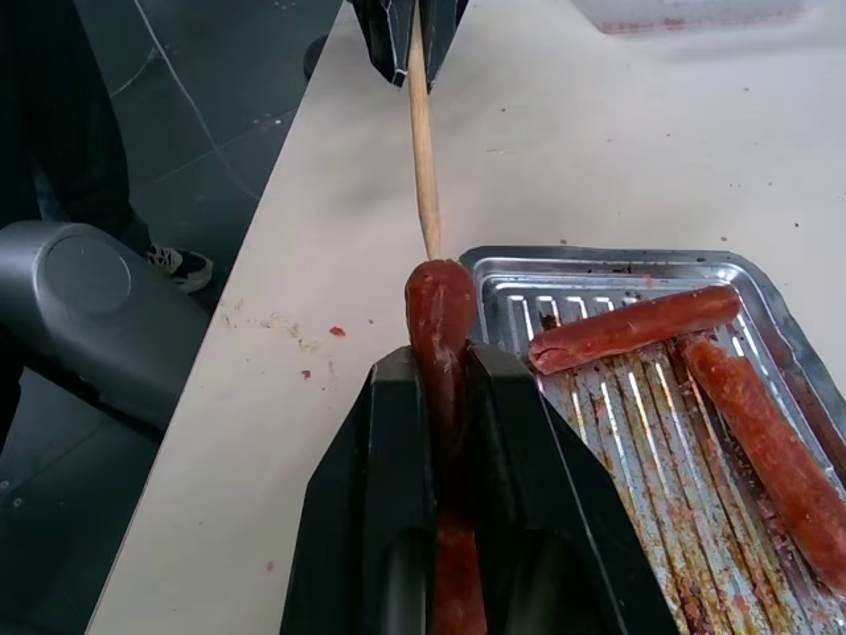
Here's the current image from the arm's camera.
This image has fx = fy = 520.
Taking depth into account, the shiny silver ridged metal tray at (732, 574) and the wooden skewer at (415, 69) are 0.181m apart.
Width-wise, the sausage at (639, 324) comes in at 0.016m.
